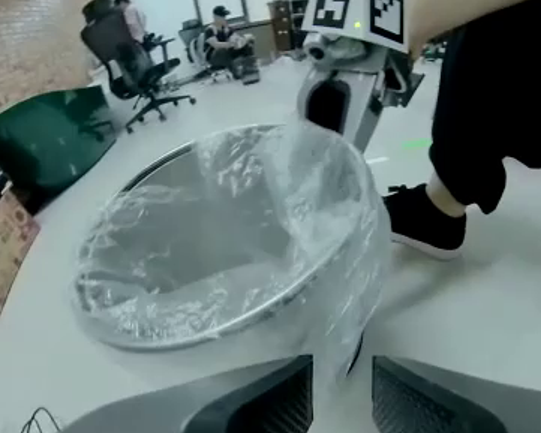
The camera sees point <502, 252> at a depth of 0.333 meters.
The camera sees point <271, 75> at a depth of 2.674 meters.
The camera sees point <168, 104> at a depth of 2.459 meters.
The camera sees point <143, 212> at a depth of 0.253 meters.
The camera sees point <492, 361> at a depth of 0.201 meters.
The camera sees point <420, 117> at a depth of 0.973 meters.
